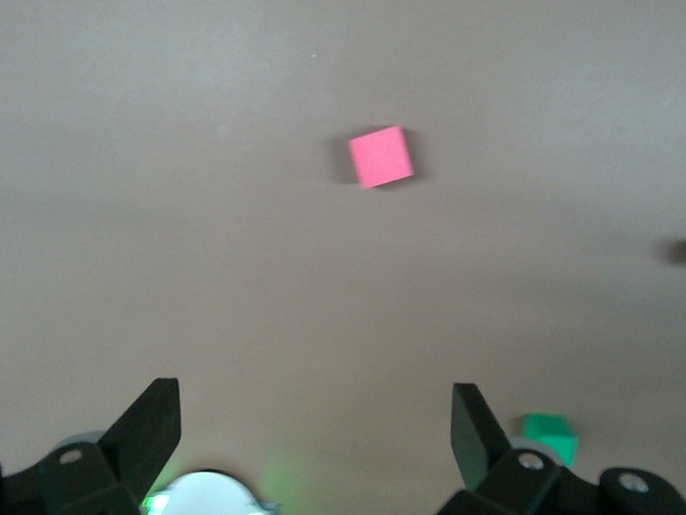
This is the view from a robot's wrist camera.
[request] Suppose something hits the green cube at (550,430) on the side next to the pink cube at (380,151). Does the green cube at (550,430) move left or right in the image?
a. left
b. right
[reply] b
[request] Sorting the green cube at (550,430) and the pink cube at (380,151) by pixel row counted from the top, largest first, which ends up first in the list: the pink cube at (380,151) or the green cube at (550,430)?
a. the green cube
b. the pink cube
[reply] a
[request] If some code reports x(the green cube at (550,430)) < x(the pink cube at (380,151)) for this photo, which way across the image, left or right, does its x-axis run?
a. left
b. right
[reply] a
